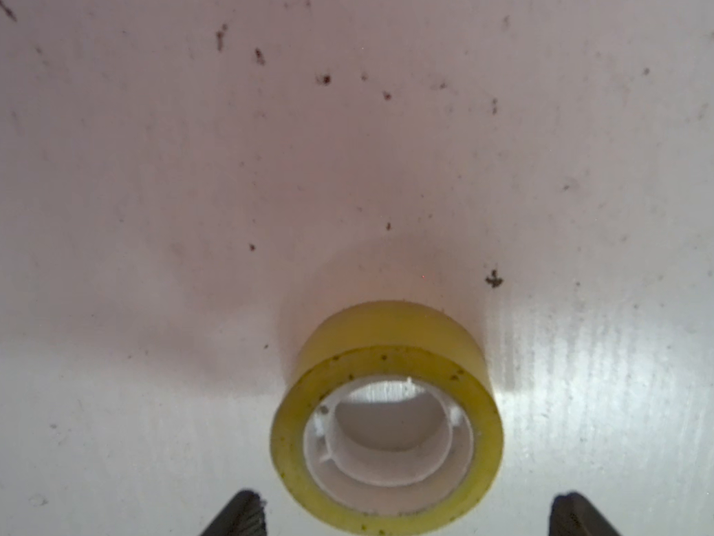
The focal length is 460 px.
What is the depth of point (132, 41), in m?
0.09
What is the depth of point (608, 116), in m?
0.09
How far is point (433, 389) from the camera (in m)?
0.09
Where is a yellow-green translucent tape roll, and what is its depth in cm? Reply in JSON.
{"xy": [386, 435], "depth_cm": 11.8}
